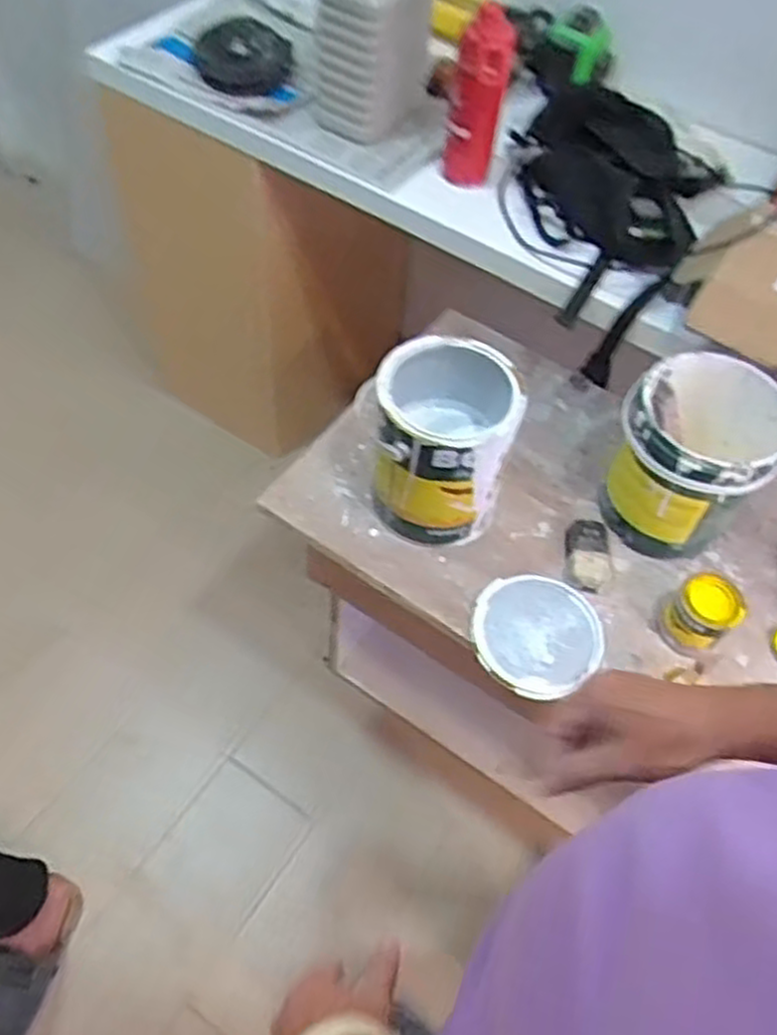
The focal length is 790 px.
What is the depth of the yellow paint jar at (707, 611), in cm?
95.9
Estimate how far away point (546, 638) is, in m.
0.952
